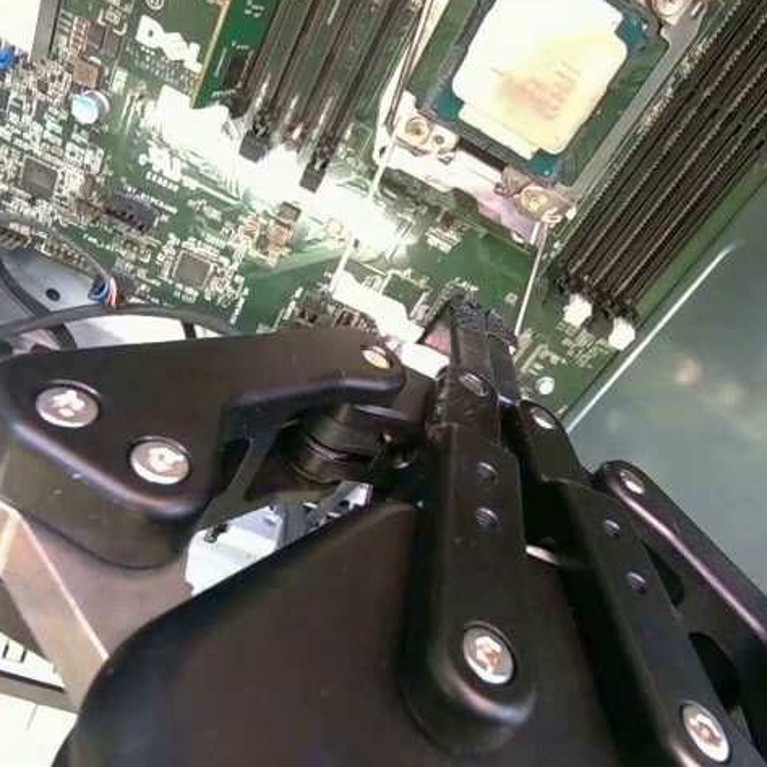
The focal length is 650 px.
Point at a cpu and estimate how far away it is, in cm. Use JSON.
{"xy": [547, 64], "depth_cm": 19.4}
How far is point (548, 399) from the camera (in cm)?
27.4
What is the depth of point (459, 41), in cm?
19.6
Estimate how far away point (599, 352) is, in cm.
26.2
